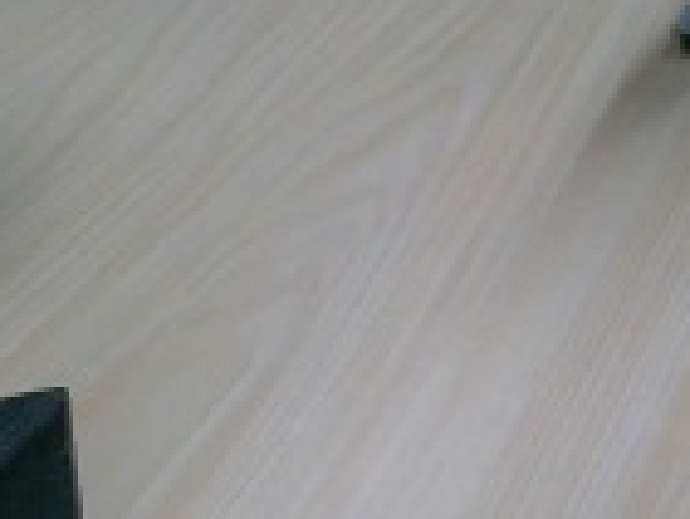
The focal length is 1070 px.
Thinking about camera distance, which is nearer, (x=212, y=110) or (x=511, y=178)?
(x=511, y=178)

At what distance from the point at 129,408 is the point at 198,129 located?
121mm

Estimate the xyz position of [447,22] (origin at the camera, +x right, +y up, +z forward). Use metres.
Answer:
(0.036, 0.081, 0.373)

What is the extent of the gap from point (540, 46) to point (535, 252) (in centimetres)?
10.8

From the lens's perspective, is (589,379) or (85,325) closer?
(589,379)

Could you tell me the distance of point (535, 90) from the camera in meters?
0.327

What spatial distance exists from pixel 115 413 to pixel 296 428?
0.044 metres

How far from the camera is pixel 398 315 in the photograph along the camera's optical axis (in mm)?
254

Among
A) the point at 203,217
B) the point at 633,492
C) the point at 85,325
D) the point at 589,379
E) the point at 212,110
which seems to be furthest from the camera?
the point at 212,110

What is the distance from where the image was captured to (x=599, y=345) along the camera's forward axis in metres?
0.234

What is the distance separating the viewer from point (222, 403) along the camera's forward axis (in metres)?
0.241

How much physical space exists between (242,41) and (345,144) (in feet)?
0.283

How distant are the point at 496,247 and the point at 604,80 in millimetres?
86

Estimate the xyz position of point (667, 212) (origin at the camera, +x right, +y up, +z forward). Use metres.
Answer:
(0.083, 0.012, 0.268)

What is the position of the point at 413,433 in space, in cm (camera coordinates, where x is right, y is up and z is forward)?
(1.5, -3.7, 22.3)

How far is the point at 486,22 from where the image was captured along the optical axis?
1.207 feet

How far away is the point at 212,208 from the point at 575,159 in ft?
0.333

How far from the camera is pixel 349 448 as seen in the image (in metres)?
0.223

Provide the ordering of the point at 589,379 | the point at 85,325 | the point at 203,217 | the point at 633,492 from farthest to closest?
the point at 203,217 > the point at 85,325 > the point at 589,379 > the point at 633,492

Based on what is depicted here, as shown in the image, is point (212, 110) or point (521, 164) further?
point (212, 110)

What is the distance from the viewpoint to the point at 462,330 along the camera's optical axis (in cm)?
24.6

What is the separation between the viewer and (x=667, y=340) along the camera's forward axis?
0.759 feet

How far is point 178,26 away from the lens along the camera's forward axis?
15.97 inches
